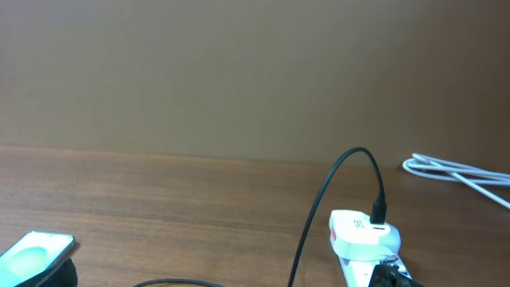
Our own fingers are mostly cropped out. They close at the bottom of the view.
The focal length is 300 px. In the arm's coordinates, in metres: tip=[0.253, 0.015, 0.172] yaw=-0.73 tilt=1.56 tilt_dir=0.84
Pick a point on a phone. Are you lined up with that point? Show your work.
Phone: at (42, 249)
Going straight down, the gripper lands: below the image
Gap right in the image ≈ -0.215 m
Gap up in the image ≈ 0.214 m
Image right, in the arm's axes = (cos(yaw), sin(yaw)) = (cos(-0.73), sin(-0.73)) = (0.745, -0.667)
Image up, in the arm's axes = (-sin(yaw), cos(yaw)) = (0.667, 0.745)
Move = gap right × image right + gap up × image up = -0.215 × (0.745, -0.667) + 0.214 × (0.667, 0.745) = (-0.017, 0.303) m
Goal = tip + move = (0.253, 0.015) + (-0.017, 0.303) = (0.236, 0.318) m
Distance to move = √((-0.017)² + 0.303²) = 0.303 m
Lined up (within 0.02 m)? 0.303 ≥ 0.02, so no
